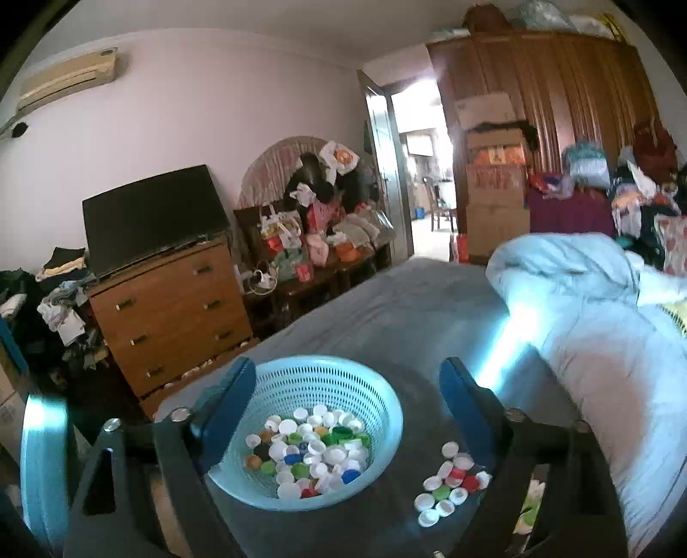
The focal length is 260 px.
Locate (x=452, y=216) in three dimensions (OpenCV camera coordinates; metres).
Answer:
(1.944, -1.313, 4.315)

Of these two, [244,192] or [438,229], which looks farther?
[438,229]

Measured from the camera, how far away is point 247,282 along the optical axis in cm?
151.6

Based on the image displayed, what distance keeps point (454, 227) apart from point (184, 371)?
176.10 inches

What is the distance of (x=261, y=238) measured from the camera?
1.62m

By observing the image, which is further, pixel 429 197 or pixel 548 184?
pixel 429 197

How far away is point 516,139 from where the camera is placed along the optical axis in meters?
1.16

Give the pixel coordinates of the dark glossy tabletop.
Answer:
[386, 519]

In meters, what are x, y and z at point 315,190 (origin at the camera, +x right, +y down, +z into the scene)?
(-0.204, -0.701, 1.768)

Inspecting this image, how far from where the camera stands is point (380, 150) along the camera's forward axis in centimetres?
216.9

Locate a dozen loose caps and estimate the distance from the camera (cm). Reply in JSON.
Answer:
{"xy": [451, 480], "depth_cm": 31.4}

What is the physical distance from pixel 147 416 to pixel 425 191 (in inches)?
206.48

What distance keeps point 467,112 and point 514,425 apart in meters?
1.90

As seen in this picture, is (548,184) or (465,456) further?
(548,184)

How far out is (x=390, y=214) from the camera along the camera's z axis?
7.815ft

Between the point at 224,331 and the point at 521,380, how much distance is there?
131.6cm

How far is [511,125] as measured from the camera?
1166mm

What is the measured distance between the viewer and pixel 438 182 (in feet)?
14.79

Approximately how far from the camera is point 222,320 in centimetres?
126.5
